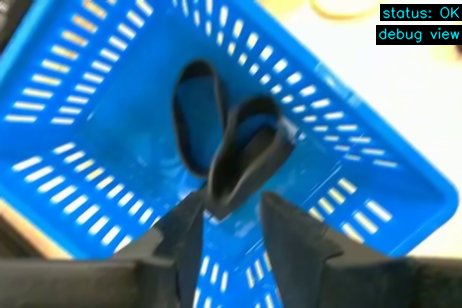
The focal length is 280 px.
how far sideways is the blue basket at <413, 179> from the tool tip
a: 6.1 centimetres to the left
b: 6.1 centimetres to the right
b
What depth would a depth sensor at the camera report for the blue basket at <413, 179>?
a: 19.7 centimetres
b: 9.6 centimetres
b
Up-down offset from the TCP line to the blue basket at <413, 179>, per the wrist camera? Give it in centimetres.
1.5 centimetres up
